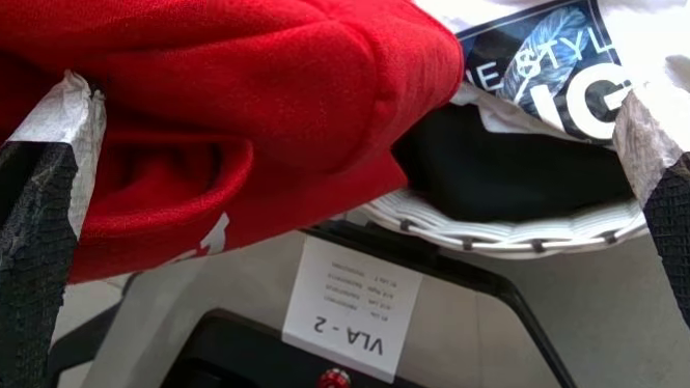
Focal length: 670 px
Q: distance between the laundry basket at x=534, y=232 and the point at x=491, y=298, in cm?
Around 11.2cm, point to point.

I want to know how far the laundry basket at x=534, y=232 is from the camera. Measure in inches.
It's about 18.1in away.

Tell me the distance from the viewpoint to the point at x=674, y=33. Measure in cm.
I'd say 40.0cm.

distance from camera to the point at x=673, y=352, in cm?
Somewhere near 75.7cm.

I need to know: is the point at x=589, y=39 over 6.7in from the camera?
Yes.

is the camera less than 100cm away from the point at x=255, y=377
Yes.

